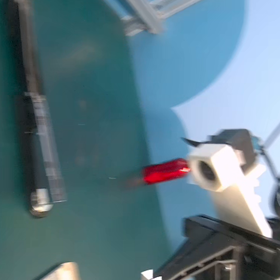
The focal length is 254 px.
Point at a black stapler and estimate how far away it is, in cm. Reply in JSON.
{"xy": [33, 102], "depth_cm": 31.6}
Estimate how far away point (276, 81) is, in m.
0.599
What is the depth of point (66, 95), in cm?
42.7
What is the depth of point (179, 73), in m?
0.682
